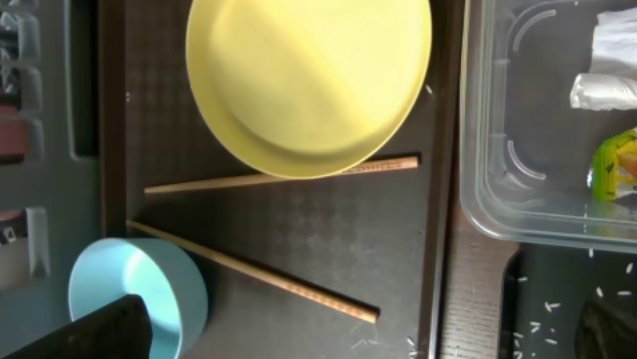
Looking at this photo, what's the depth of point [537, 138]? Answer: 25.3 centimetres
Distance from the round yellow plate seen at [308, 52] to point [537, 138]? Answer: 16.6 centimetres
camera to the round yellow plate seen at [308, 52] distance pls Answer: 31.2 centimetres
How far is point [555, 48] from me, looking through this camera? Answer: 24.4 centimetres
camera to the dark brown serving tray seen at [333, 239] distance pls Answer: 32.1 centimetres
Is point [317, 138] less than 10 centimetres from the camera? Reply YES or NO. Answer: NO
